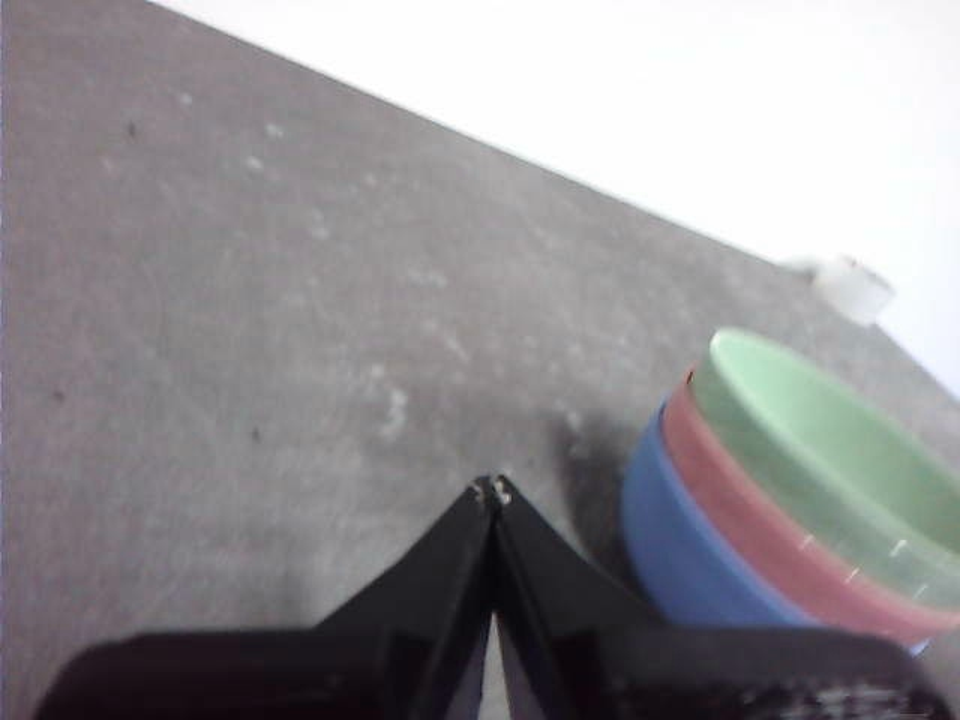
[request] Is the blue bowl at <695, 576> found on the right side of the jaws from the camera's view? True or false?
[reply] True.
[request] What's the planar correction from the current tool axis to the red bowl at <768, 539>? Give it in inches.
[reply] 4.0 in right, 3.1 in down.
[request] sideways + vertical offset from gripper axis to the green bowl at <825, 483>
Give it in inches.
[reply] 4.6 in right, 2.0 in down.
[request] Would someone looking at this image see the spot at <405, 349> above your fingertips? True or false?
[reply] True.
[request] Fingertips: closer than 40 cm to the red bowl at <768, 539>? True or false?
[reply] True.
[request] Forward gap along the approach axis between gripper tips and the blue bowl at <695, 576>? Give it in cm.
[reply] 11.7 cm.
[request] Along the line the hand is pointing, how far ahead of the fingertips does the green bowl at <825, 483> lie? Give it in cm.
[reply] 9.4 cm.
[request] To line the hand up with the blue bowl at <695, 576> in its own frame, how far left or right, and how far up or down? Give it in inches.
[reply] 3.3 in right, 4.3 in down.
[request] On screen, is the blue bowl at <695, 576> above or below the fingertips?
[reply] Below.
